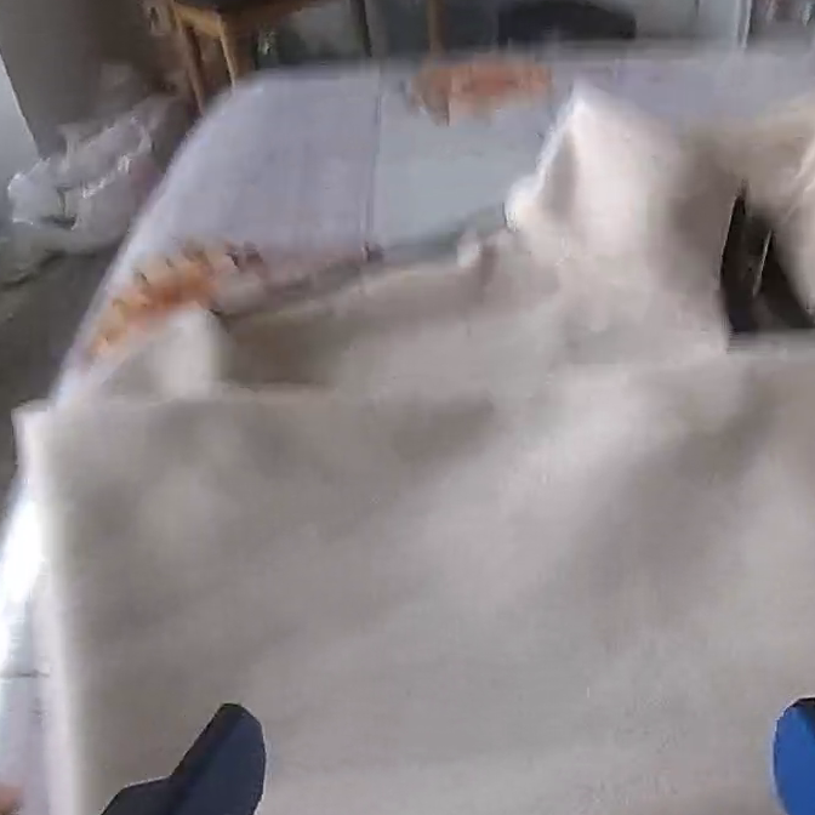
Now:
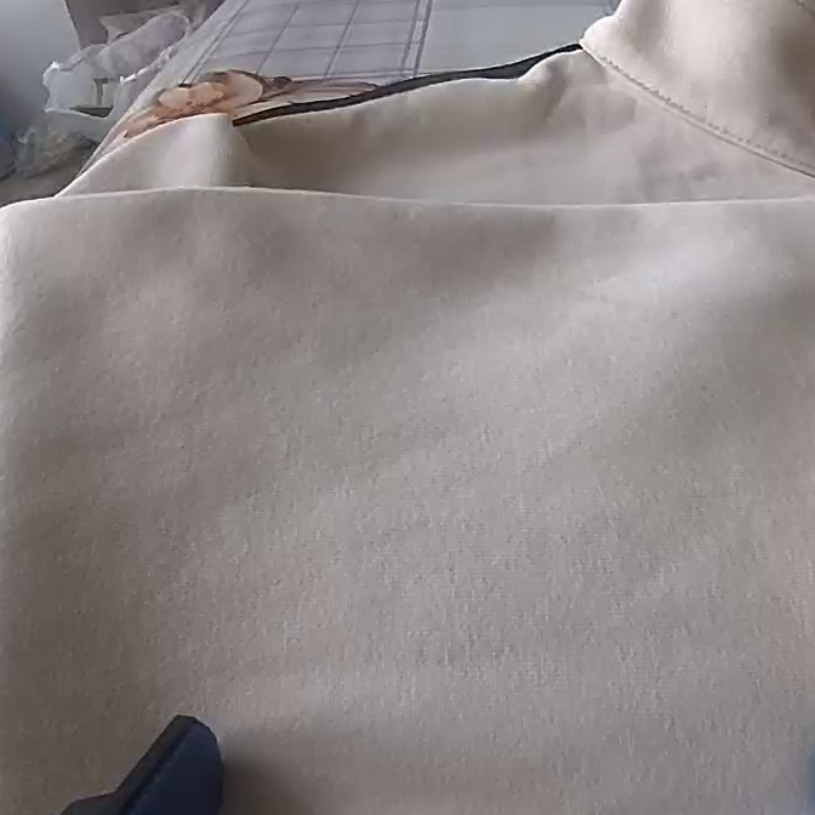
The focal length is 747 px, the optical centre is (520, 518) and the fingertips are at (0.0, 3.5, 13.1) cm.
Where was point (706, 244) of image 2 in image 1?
[616, 410]
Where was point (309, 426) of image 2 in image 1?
[317, 591]
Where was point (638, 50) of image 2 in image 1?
[555, 221]
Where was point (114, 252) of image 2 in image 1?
[141, 456]
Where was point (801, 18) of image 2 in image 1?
[691, 181]
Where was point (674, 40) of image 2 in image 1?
[584, 213]
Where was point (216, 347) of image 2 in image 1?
[235, 531]
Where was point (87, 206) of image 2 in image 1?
[113, 415]
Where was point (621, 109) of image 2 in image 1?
[544, 279]
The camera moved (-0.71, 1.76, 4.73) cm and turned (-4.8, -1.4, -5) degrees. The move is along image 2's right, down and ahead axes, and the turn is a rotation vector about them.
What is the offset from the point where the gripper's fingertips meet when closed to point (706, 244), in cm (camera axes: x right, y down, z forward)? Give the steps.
In image 1: (616, 410)
Lens distortion: too large to triangulate
Estimated depth ≈ 15.1 cm
Right of the camera ≈ 4.0 cm
Down from the camera ≈ -6.0 cm
Offset = (right, down, depth) − fingertips = (4.0, -6.0, 15.1) − (0.0, 3.5, 13.1) = (4.0, -9.5, 2.0) cm
Would closing now pinch that exact spot? no
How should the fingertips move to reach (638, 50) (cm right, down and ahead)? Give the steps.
In image 1: (555, 221)
Lens distortion: too large to triangulate
Estimated depth ≈ 18.9 cm
Right of the camera ≈ 3.5 cm
Down from the camera ≈ -14.0 cm
Offset = (right, down, depth) − fingertips = (3.5, -14.0, 18.9) − (0.0, 3.5, 13.1) = (3.5, -17.5, 5.8) cm
Would closing now pinch that exact spot? no
